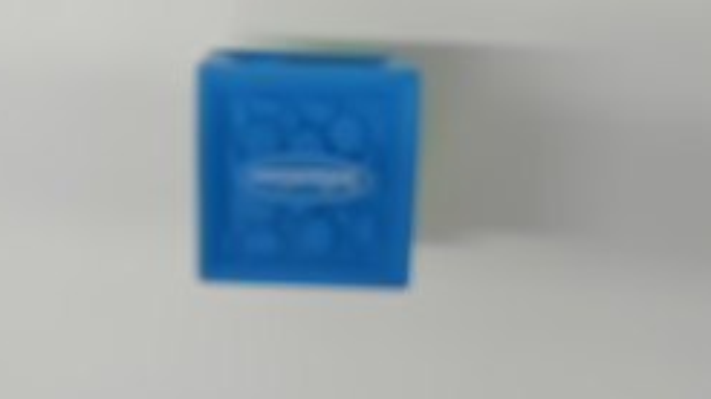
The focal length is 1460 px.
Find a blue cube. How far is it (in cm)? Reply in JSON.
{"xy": [307, 134], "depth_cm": 35.2}
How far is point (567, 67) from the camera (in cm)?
44.9
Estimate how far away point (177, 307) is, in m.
0.471
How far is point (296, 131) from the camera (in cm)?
35.2
